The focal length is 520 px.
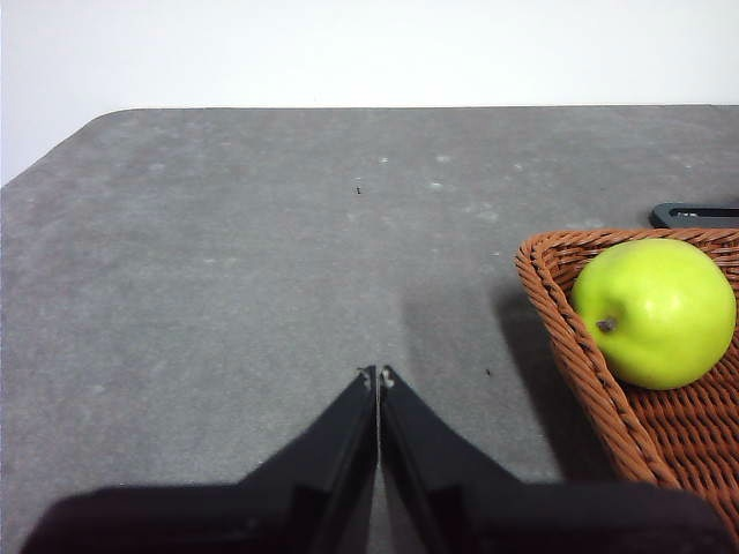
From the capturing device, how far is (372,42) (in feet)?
2.27

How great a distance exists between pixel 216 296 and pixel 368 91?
1.533 feet

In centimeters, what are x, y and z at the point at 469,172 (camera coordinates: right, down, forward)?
(9.5, -11.0, 54.6)

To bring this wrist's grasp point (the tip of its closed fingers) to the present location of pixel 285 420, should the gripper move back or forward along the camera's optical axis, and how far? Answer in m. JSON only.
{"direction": "forward", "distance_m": 0.136}

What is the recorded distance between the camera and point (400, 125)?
2.209ft

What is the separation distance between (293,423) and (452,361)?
0.321ft

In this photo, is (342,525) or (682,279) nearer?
(342,525)

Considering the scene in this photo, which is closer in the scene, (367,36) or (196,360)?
(196,360)

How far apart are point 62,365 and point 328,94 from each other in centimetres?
53.3

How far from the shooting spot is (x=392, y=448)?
0.10 meters

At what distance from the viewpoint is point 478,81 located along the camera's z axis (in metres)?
0.73

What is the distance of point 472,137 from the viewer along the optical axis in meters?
0.64

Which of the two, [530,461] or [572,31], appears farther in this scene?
[572,31]

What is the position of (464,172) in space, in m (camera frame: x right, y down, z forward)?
(0.090, -0.110, 0.546)

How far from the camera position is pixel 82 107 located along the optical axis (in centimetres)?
71.1

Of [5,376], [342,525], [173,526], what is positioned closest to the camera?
[173,526]

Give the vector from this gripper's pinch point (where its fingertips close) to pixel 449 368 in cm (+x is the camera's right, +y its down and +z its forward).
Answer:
(4.1, 2.6, 16.9)

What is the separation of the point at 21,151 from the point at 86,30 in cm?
20.3

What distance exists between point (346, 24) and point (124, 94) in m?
0.31

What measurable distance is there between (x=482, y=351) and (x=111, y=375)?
213 millimetres

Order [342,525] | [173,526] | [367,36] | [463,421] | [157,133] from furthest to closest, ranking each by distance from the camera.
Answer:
[367,36], [157,133], [463,421], [342,525], [173,526]

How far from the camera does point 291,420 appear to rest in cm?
26.9

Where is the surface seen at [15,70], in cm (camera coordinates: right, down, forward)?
(-46.8, -26.7, 67.6)

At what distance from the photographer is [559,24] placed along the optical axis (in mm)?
697

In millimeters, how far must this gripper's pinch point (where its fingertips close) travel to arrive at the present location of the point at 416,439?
42

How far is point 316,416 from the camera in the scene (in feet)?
0.89

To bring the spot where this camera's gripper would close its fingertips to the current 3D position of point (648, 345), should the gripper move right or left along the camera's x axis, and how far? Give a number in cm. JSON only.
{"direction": "right", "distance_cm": 11.9}
